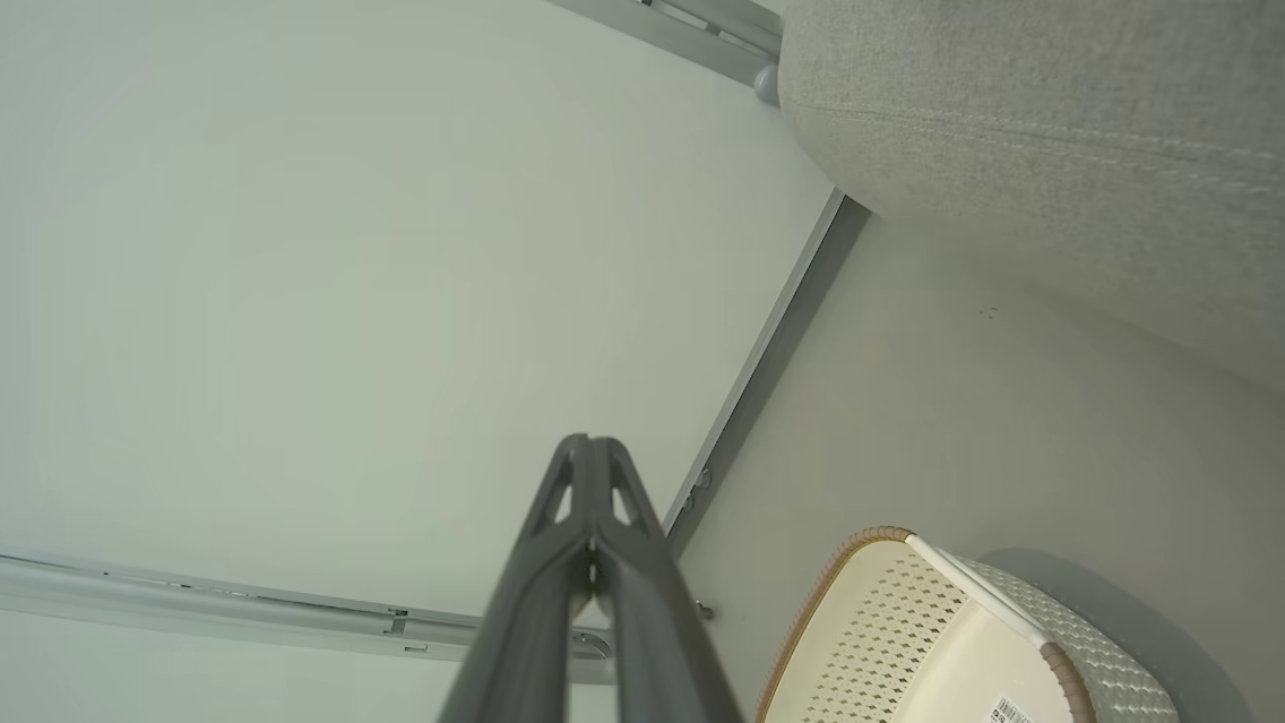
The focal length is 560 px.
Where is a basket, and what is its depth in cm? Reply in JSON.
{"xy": [957, 703], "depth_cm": 48.2}
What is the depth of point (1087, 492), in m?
0.43
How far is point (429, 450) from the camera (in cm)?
85.5
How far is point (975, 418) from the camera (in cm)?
53.7
